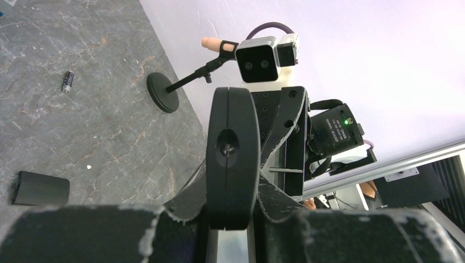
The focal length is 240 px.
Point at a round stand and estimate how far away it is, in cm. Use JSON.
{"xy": [165, 99], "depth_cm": 61.5}
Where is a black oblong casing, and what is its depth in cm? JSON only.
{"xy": [43, 190], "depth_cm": 28.4}
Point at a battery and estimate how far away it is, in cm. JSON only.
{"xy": [70, 75], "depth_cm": 37.8}
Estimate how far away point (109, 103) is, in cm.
44.7
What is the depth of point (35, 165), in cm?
29.1
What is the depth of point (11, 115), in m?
0.29
